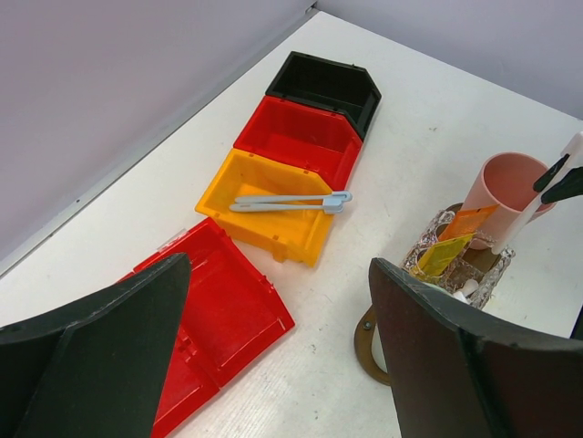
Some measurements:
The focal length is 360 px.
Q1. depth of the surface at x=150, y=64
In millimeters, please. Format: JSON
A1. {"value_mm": 595}

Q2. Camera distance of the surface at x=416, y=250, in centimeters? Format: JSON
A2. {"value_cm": 42.9}

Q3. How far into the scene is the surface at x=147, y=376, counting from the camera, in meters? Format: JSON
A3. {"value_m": 0.109}

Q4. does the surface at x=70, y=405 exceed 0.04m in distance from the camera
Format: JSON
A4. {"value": true}

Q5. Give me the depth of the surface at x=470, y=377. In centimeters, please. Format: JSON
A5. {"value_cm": 6.5}

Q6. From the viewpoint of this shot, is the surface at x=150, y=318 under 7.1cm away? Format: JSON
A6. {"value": false}

